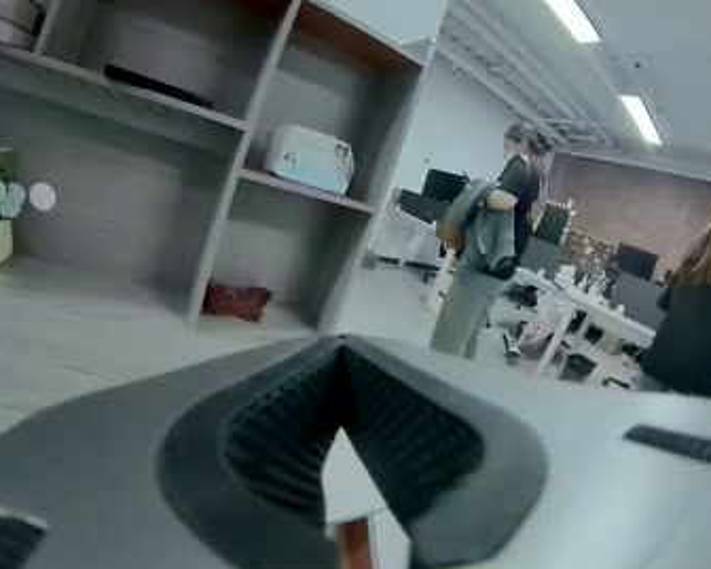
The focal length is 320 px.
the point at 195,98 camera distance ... 33.0 cm
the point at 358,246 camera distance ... 56.2 cm
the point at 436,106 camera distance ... 339.3 cm
